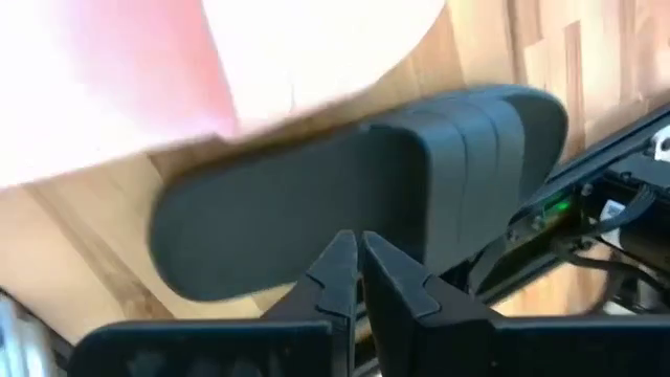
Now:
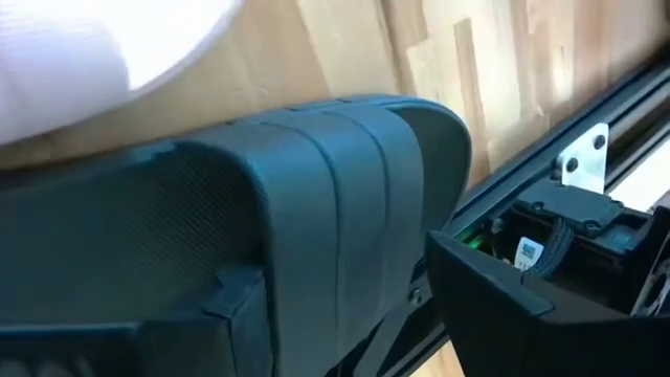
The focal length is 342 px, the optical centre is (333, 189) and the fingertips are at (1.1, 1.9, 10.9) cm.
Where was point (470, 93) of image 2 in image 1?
[573, 82]
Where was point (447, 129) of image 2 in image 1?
[548, 112]
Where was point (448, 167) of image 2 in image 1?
[546, 142]
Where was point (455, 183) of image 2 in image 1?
[551, 155]
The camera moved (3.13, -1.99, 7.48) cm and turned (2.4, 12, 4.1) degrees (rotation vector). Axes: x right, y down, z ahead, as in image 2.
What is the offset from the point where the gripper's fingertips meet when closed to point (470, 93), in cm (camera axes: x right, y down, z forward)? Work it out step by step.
In image 1: (573, 82)
Lens distortion: small
Corrected for the turn = (573, 82) rotated by (-2.4, -12, -4.1) degrees = (470, 96)
Parallax in y = 96 - 93 = 3 px, too small to triangulate
Estimated depth ≈ 18.3 cm
Right of the camera = (x - centre x) · depth / focal length = (470 - 333) · 18.3 / 342 = 7.3 cm
Down from the camera = (y - centre y) · depth / focal length = (93 - 189) · 18.3 / 342 = -5.1 cm
From the fingertips = (right, down, depth) - fingertips = (7.3, -5.1, 18.3) - (1.1, 1.9, 10.9) = (6.2, -7.0, 7.4) cm
Would the fingertips close on that exact spot? no
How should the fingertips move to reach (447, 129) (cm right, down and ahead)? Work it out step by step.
In image 1: (548, 112)
Lens distortion: small
Corrected for the turn = (548, 112) rotated by (-2.4, -12, -4.1) degrees = (453, 122)
Parallax in y = 122 - 129 = -7 px, too small to triangulate
Estimated depth ≈ 16.0 cm
Right of the camera = (x - centre x) · depth / focal length = (447 - 333) · 16.0 / 342 = 5.3 cm
Down from the camera = (y - centre y) · depth / focal length = (129 - 189) · 16.0 / 342 = -2.8 cm
From the fingertips = (right, down, depth) - fingertips = (5.3, -2.8, 16.0) - (1.1, 1.9, 10.9) = (4.2, -4.7, 5.1) cm
Would the fingertips close on that exact spot? no
